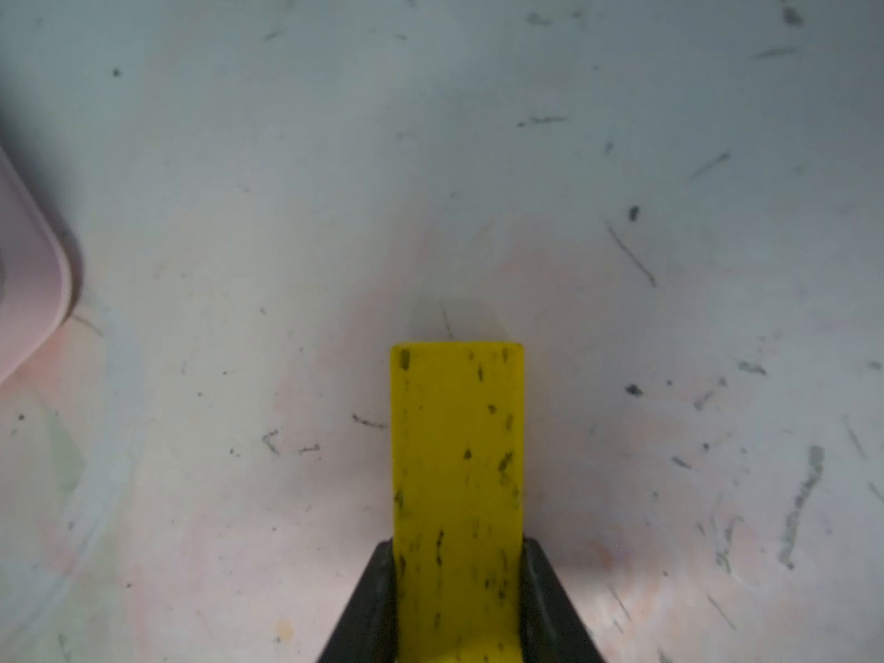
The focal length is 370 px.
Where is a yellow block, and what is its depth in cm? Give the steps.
Pixel: (453, 383)
Opposite edges: (394, 503), (521, 502)
Size in the image = sqrt((521 - 394)^2 + (503 - 502)^2) = 127 px
Physical size ≈ 2.7 cm
Depth = focal length * physical size / size in the image = 370 * 2.7 / 127 = 7.9 cm
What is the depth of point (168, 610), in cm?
12.0
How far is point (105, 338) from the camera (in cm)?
11.6
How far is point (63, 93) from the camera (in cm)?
10.9
